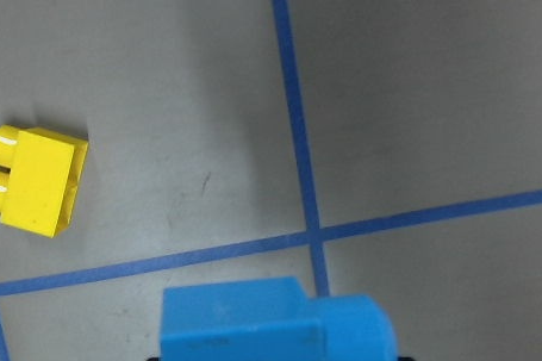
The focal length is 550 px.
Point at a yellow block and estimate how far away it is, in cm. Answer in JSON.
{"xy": [33, 195], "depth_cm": 37.0}
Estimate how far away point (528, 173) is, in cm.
39.5
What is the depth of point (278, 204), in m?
0.396
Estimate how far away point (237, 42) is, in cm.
37.9
